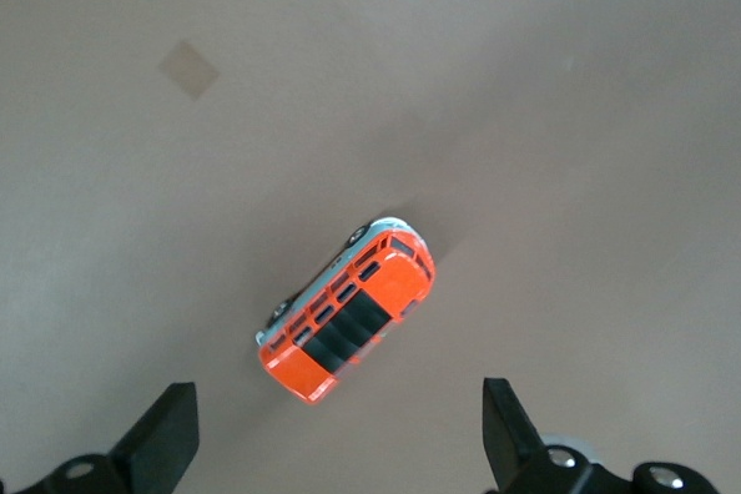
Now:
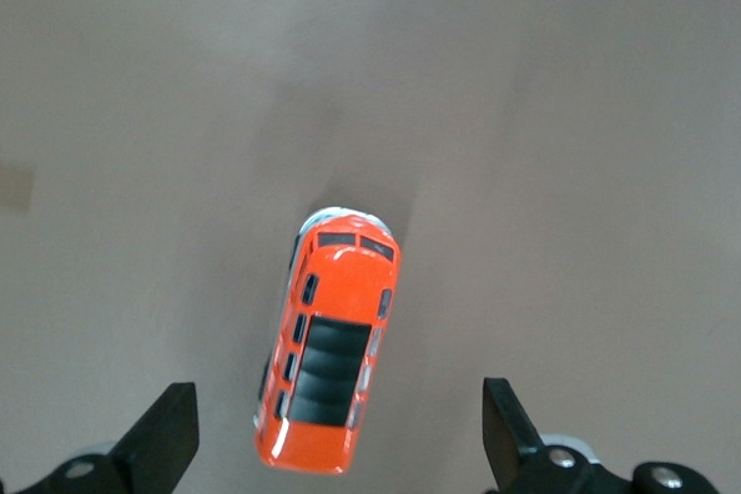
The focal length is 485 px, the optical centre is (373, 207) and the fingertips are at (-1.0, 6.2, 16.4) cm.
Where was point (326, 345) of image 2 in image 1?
[356, 313]
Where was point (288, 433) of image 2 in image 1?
[289, 356]
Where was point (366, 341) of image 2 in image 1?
[382, 325]
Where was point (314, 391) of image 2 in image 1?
[329, 338]
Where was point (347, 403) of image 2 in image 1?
[344, 359]
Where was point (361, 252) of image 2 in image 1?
[413, 265]
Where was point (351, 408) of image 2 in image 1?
[344, 364]
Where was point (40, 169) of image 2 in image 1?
[225, 74]
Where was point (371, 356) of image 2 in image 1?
[379, 336]
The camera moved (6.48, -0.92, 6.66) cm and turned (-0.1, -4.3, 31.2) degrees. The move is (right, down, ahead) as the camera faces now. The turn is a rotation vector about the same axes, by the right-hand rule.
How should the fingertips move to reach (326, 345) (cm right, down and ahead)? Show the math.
Same point in image 1: (356, 313)
Lens distortion: small
Corrected for the turn = (356, 313) rotated by (0.1, 4.3, -31.2) degrees = (448, 296)
Disparity in x = 448 − 326 = 122 px
Pixels from centre = 448 − 373 = 75 px
Depth = (focal length × move right − pixels from centre × move ahead) / disparity = (485 × 6.48 − 75 × 6.66) / 122 = (3142.8 − 499.5) / 122 = 2643.3 / 122 = 21.7 cm
Right of the camera = (x − centre x) × depth / focal length = (326 − 373) × 21.7 / 485 = -2.1 cm
Down from the camera = (y − centre y) × depth / focal length = (345 − 207) × 21.7 / 485 = 6.2 cm
Offset = (right, down, depth) − fingertips = (-2.1, 6.2, 21.7) − (-1.0, 6.2, 16.4) = (-1.1, 0.0, 5.3) cm
Would the fingertips close on that exact spot? no
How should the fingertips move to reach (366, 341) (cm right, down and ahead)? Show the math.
Same point in image 1: (382, 325)
Lens distortion: small
Corrected for the turn = (382, 325) rotated by (0.1, 4.3, -31.2) degrees = (477, 294)
Disparity in x = 477 − 366 = 111 px
Pixels from centre = 477 − 373 = 104 px
Depth = (focal length × move right − pixels from centre × move ahead) / disparity = (485 × 6.48 − 104 × 6.66) / 111 = (3142.8 − 692.64) / 111 = 2450.16 / 111 = 22.1 cm
Right of the camera = (x − centre x) × depth / focal length = (366 − 373) × 22.1 / 485 = -0.3 cm
Down from the camera = (y − centre y) × depth / focal length = (341 − 207) × 22.1 / 485 = 6.1 cm
Offset = (right, down, depth) − fingertips = (-0.3, 6.1, 22.1) − (-1.0, 6.2, 16.4) = (0.7, -0.1, 5.7) cm
Would the fingertips close on that exact spot? no
